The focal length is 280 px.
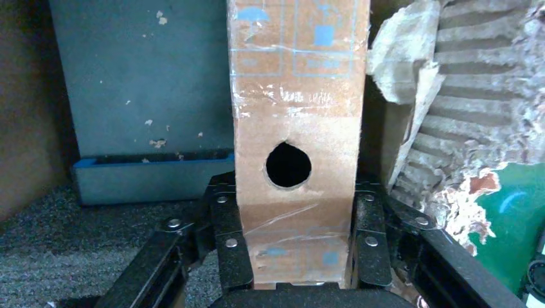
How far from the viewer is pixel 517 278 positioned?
739mm

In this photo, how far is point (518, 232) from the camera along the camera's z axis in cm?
69.3

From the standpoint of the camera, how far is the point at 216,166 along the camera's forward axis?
0.817ft

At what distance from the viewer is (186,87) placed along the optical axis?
236 millimetres

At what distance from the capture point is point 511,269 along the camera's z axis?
0.72 m

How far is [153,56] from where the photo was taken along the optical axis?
0.22m

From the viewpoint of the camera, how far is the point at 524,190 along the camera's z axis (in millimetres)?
656

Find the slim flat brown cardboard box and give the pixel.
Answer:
(297, 128)
